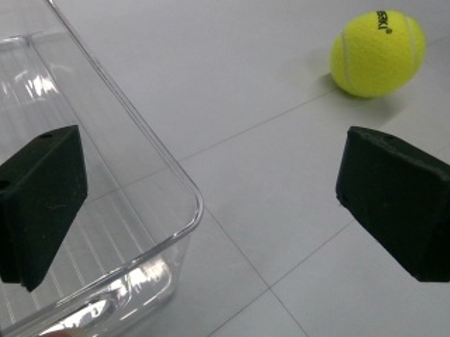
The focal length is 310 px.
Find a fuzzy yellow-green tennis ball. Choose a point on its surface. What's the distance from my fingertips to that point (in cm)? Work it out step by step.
Where the fingertips would meet: pixel (206, 155), depth: about 10.8 cm
Fuzzy yellow-green tennis ball: pixel (380, 45), depth: about 22.0 cm
Ahead = object depth - fingertip depth = 22.0 - 10.8 = 11.2 cm
Right of the fingertips: about 13.2 cm
Down from the fingertips: about -8.5 cm
Distance = sqrt(ahead^2 + right^2 + down^2) = sqrt(11.2^2 + 13.2^2 + (-8.5)^2) = 19.3 cm
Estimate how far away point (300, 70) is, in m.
0.280
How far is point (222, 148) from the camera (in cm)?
20.8
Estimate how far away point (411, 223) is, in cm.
7.2
